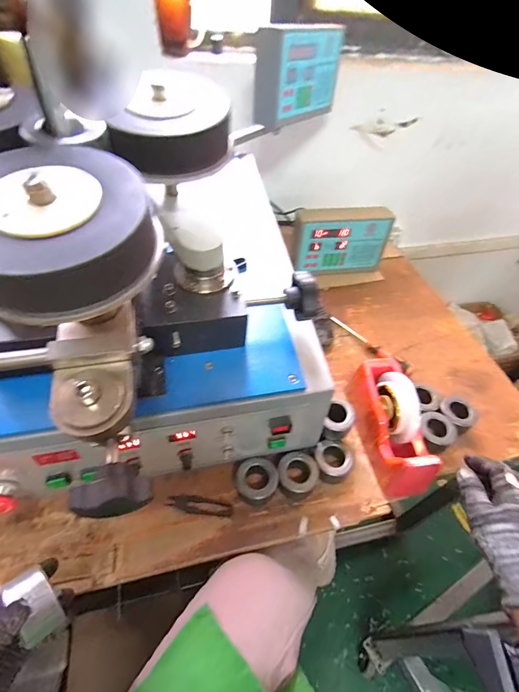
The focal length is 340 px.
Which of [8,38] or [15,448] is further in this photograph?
[15,448]

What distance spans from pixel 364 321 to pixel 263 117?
47.1 cm

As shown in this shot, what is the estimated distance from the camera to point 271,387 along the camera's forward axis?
1.383 ft

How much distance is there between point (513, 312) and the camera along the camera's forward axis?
1.476 meters

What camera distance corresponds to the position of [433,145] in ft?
3.315

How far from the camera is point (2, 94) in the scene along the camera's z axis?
291 millimetres

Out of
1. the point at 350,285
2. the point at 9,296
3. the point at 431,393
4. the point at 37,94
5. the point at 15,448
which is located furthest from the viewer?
the point at 350,285

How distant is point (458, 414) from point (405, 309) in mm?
283

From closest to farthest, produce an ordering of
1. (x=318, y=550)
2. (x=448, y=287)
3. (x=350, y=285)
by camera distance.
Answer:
(x=318, y=550) < (x=350, y=285) < (x=448, y=287)

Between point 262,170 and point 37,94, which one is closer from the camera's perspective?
point 37,94

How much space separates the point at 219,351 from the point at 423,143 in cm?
98.2

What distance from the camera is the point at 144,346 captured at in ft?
0.943

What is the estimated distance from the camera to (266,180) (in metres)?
0.930

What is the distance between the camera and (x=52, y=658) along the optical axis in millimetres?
757

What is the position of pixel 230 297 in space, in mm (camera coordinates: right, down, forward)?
(-34, -58, 404)

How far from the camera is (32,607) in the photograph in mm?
318

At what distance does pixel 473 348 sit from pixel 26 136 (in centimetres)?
80.2

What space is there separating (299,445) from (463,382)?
390 mm

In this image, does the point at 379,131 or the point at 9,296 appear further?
the point at 379,131

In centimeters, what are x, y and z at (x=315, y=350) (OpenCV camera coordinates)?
(7.6, 0.6, 45.5)

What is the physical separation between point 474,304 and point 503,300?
0.114m

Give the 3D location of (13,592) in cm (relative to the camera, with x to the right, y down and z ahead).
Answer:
(-23.8, 23.8, 32.7)

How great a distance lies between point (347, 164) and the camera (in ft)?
3.167
